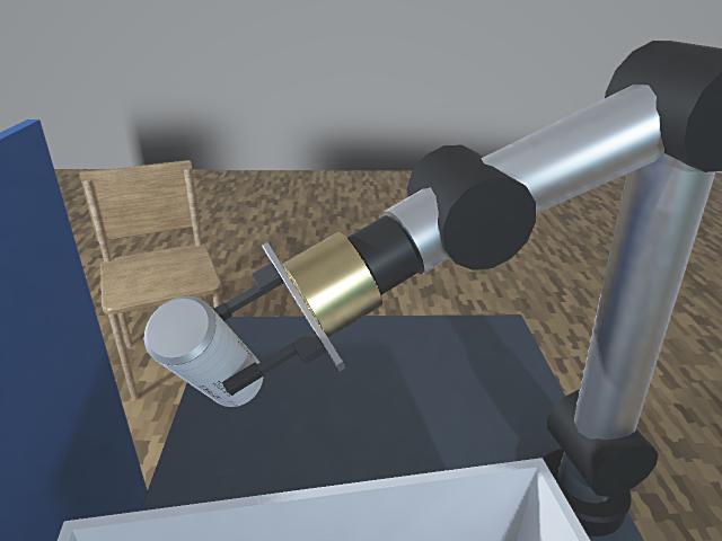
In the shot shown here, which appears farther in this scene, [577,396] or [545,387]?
[545,387]

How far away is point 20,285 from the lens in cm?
77.3

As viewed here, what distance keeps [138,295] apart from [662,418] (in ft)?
7.037

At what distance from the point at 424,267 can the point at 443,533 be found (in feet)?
0.830

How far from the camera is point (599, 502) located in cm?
63.2

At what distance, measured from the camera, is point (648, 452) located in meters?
0.576

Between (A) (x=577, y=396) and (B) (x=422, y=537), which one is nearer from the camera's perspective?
(B) (x=422, y=537)

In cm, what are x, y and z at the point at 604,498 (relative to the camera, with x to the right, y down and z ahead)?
(29.9, 28.1, 63.1)

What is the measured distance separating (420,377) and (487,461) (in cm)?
19.1

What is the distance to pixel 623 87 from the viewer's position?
0.426 meters

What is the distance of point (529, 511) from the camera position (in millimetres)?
474

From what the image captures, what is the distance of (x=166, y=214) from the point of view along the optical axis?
2206 millimetres

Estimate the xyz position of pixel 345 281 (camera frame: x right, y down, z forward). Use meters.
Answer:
(-0.012, 0.009, 0.408)

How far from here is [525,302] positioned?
2.814m

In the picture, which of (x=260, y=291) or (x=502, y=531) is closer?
(x=260, y=291)

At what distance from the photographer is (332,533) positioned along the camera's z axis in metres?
0.451

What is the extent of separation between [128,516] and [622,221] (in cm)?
48.9
